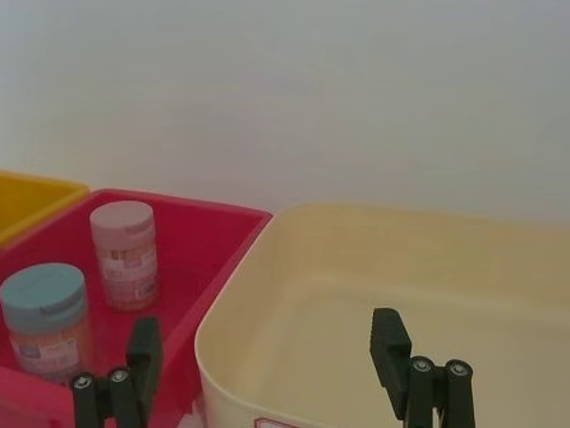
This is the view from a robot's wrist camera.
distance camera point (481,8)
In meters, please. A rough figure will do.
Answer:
0.41 meters
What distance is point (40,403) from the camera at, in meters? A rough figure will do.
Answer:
0.23 meters
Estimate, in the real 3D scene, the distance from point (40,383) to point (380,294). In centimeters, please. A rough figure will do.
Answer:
29 centimeters
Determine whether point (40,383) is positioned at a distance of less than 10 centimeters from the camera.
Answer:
No
